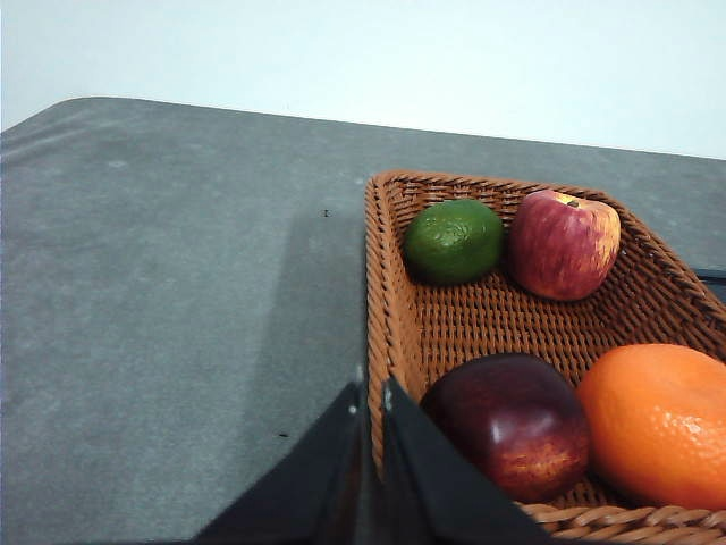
the spot at pixel (x=559, y=64) camera distance: 68.0 centimeters.
the spot at pixel (x=201, y=425) camera distance: 25.9 centimeters.
the spot at pixel (x=634, y=133) camera distance: 73.6 centimeters.
